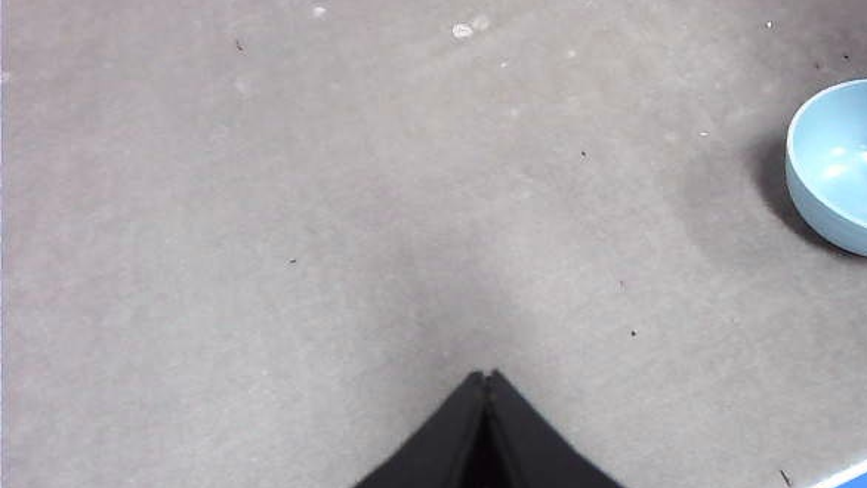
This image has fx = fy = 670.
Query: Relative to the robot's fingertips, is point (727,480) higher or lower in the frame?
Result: Point (727,480) is lower in the frame.
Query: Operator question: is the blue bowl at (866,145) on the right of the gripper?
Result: yes
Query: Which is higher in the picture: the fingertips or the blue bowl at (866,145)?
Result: The blue bowl at (866,145) is higher in the picture.
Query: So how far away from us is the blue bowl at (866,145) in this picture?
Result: I'd estimate 17.5 inches.
